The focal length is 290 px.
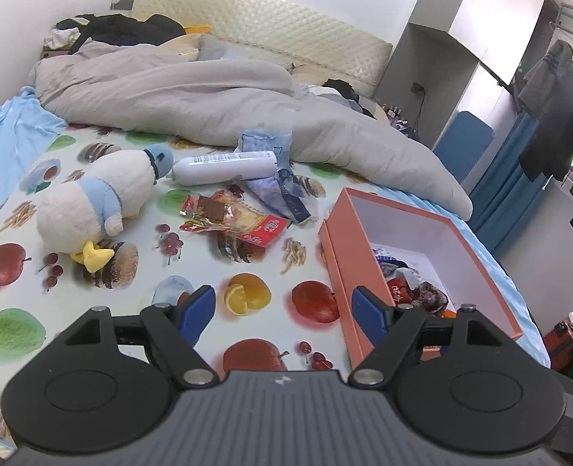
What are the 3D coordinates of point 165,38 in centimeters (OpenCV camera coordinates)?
(-59.3, -94.6, 108.4)

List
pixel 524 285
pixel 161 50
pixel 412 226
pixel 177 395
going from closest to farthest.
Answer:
pixel 177 395 < pixel 412 226 < pixel 161 50 < pixel 524 285

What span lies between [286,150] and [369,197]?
241 millimetres

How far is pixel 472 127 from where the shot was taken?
151.6 centimetres

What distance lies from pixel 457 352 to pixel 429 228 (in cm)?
63.4

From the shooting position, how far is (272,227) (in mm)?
530

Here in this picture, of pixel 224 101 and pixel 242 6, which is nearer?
pixel 224 101

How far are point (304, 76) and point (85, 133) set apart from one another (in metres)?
1.394

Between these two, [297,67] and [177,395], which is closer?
[177,395]

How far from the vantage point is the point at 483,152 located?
1457 mm

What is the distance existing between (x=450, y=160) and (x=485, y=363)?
6.641 feet

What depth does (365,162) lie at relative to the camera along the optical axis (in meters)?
0.835

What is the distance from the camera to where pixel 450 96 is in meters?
1.663

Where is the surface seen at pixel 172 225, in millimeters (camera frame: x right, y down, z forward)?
(-195, -12, 471)

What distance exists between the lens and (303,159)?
813mm

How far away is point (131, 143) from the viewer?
0.606 meters

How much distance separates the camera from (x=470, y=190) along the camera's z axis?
219.4cm

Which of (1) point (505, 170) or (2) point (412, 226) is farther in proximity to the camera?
(1) point (505, 170)

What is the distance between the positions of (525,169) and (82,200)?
1791 millimetres

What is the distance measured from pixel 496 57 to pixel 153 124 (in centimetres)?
216.7

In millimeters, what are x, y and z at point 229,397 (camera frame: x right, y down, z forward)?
(-12, 34, 53)

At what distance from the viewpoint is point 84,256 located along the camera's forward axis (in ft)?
1.031

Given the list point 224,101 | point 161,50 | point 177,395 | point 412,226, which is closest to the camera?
point 177,395
